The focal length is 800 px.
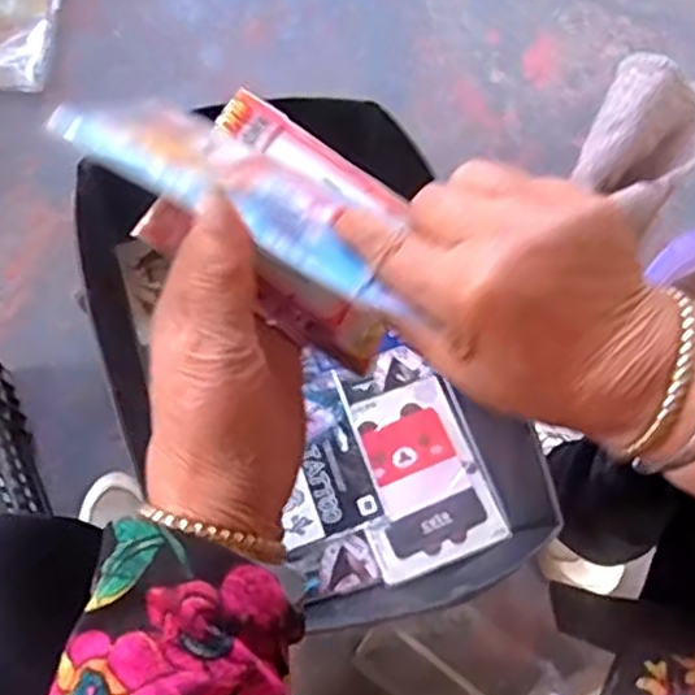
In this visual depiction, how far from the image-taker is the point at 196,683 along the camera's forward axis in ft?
0.873

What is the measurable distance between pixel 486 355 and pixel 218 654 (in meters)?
0.134

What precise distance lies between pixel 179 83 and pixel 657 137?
2.319ft

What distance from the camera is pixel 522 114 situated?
95.7 centimetres

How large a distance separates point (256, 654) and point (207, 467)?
0.066m

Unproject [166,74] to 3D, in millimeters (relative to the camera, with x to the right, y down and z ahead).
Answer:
(-219, -331, 925)

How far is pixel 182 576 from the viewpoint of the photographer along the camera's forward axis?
0.271 m

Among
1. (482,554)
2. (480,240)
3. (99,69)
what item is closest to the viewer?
(480,240)

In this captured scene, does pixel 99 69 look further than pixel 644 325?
Yes

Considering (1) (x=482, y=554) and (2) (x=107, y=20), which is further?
(2) (x=107, y=20)

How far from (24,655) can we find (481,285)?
22.9 centimetres

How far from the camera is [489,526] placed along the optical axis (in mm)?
755

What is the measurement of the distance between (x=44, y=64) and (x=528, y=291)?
2.719 feet

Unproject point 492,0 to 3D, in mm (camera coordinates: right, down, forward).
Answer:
(189, -455, 1014)

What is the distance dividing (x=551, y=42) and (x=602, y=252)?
2.665 feet

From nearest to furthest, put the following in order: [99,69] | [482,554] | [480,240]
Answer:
1. [480,240]
2. [482,554]
3. [99,69]

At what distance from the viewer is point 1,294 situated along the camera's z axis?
2.716 ft

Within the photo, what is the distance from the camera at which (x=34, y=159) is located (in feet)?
2.921

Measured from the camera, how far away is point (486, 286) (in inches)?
10.49

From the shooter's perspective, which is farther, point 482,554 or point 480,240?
point 482,554

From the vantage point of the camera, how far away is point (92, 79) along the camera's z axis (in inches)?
35.61

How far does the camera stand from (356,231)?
1.015 ft

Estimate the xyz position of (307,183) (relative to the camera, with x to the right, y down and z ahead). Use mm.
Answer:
(-19, -75, 354)
